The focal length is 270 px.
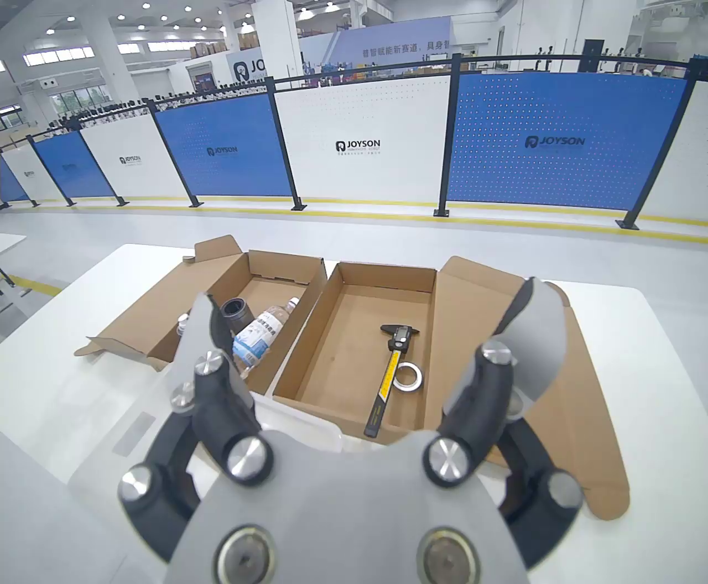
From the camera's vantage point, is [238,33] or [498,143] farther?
[238,33]

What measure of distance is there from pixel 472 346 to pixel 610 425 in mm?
214

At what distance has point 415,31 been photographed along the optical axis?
2.46 meters

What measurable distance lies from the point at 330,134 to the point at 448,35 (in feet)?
5.00

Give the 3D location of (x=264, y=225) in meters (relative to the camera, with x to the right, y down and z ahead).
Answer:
(-0.912, -0.571, 2.704)

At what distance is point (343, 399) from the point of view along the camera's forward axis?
0.43 meters

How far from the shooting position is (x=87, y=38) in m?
3.11

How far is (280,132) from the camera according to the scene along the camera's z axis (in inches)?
96.50

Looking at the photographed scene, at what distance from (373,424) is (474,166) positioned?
93.48 inches

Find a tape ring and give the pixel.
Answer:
[411,377]

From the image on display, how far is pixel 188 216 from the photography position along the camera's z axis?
3133 mm

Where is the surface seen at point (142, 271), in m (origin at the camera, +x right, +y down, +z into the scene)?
(-0.636, -0.028, 0.775)

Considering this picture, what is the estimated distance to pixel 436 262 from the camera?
1939 millimetres

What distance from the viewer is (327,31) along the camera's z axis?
10.333ft

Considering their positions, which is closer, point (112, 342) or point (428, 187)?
point (112, 342)

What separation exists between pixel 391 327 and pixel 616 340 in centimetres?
39.7

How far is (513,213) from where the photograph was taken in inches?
90.56

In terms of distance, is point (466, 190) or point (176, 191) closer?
point (466, 190)
